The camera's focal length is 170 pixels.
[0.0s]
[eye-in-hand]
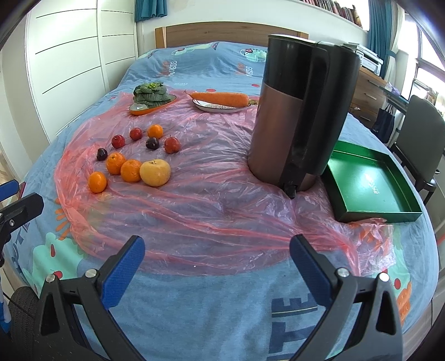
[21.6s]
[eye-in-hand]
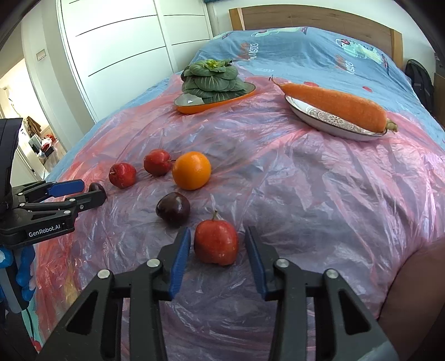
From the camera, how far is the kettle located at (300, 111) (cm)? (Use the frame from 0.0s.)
~17.9 cm

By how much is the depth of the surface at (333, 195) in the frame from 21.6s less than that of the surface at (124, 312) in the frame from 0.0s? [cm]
2.5 cm

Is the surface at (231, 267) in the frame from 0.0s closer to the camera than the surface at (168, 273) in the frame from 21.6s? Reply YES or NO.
NO

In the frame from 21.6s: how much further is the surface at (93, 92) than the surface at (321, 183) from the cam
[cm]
~53.4 cm

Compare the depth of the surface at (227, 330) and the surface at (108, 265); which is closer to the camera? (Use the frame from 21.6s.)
the surface at (227, 330)

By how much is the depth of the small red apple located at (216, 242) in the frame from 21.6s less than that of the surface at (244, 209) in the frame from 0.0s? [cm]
13.1 cm

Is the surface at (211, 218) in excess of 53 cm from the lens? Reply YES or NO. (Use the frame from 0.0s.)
NO

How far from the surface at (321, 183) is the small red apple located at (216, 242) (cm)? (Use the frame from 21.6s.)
~9.7 cm

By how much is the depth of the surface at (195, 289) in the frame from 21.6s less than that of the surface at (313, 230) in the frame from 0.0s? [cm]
10.3 cm

